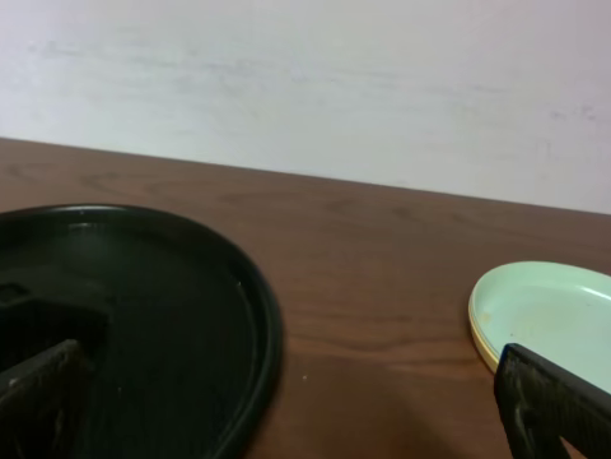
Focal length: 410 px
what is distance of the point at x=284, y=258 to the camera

0.427 m.

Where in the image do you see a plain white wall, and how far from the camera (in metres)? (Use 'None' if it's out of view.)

x=327, y=88, 0.547 m

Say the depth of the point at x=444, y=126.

0.561 m.

